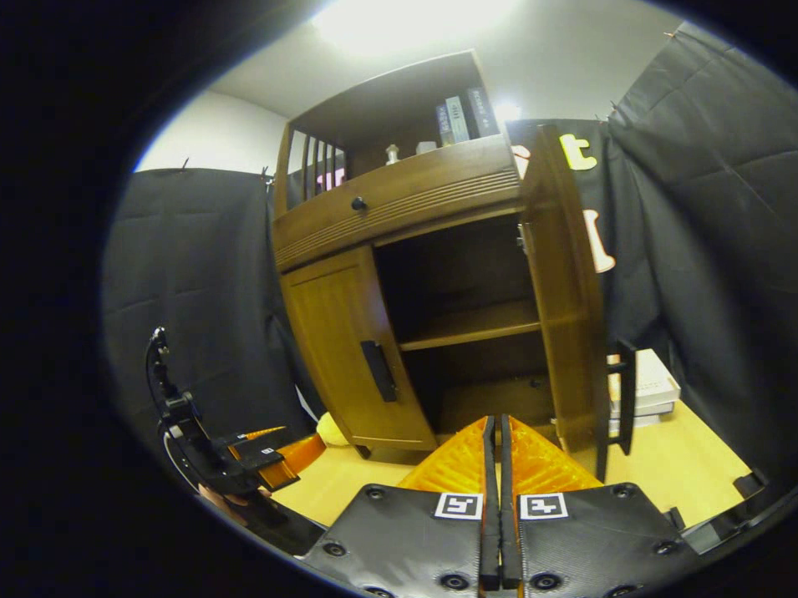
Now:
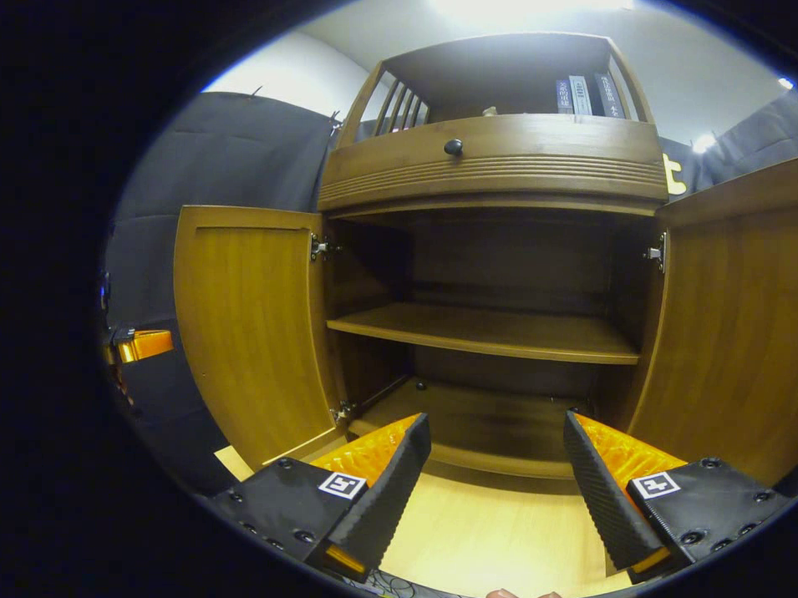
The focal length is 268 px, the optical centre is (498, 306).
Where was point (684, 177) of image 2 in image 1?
[594, 151]
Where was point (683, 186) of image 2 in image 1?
[594, 160]
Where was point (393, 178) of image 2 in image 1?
[325, 235]
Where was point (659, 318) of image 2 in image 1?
[538, 290]
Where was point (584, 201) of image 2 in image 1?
[459, 219]
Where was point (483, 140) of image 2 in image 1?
[378, 191]
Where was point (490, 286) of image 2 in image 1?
[433, 294]
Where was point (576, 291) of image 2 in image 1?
[503, 282]
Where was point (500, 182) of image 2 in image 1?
[396, 222]
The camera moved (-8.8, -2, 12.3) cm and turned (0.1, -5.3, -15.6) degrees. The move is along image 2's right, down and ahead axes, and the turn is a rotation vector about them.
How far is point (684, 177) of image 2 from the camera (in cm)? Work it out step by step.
In image 1: (594, 151)
Lens distortion: too large to triangulate
Estimated depth ≈ 91.0 cm
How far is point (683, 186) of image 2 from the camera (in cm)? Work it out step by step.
In image 1: (594, 160)
Lens distortion: too large to triangulate
Estimated depth ≈ 90.9 cm
